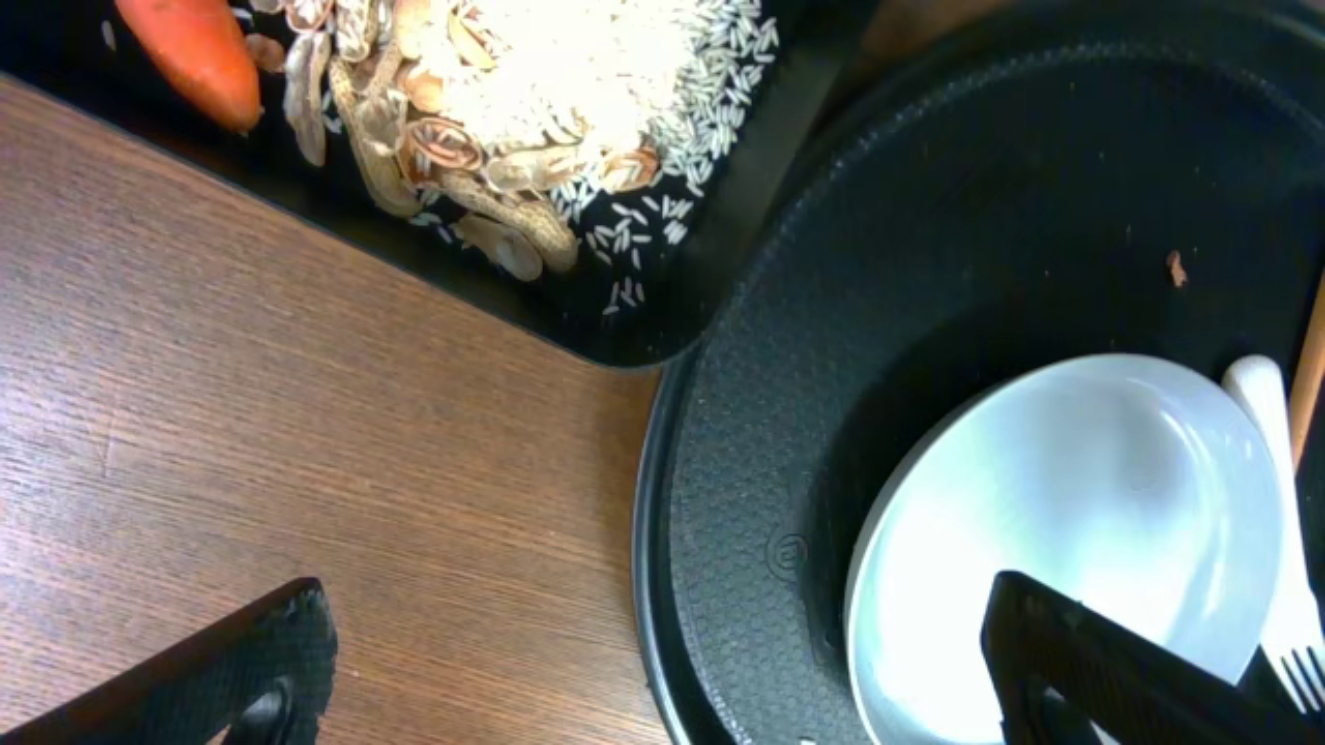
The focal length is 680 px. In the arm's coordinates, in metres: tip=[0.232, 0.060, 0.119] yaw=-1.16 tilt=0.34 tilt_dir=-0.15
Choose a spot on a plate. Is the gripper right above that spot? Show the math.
Plate: at (1077, 541)
Going straight down, the gripper lands at: (589, 412)
Gap right in the picture ≈ 0.195 m
Gap up in the picture ≈ -0.060 m
Picture right, in the arm's axes = (cos(yaw), sin(yaw)) = (cos(-1.16), sin(-1.16)) = (0.399, -0.917)
Picture up, in the arm's axes = (-sin(yaw), cos(yaw)) = (0.917, 0.399)
Move = gap right · picture right + gap up · picture up = 0.195 · (0.399, -0.917) + (-0.060) · (0.917, 0.399) = (0.023, -0.203) m
New position = tip + move = (0.232, 0.060) + (0.023, -0.203) = (0.255, -0.143) m
Length of the move = √(0.023² + (-0.203)²) = 0.204 m
Lined up (within 0.02 m)? 0.204 ≥ 0.02, so no
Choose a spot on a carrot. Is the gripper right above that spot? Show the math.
Carrot: at (187, 50)
Going straight down, the gripper lands at: (589, 412)
Gap right in the picture ≈ -0.099 m
Gap up in the picture ≈ 0.099 m
Picture right, in the arm's axes = (cos(yaw), sin(yaw)) = (cos(-1.16), sin(-1.16)) = (0.399, -0.917)
Picture up, in the arm's axes = (-sin(yaw), cos(yaw)) = (0.917, 0.399)
Move = gap right · picture right + gap up · picture up = -0.099 · (0.399, -0.917) + 0.099 · (0.917, 0.399) = (0.051, 0.130) m
New position = tip + move = (0.232, 0.060) + (0.051, 0.130) = (0.283, 0.190) m
Length of the move = √(0.051² + 0.130²) = 0.140 m
Lined up (within 0.02 m)? 0.140 ≥ 0.02, so no
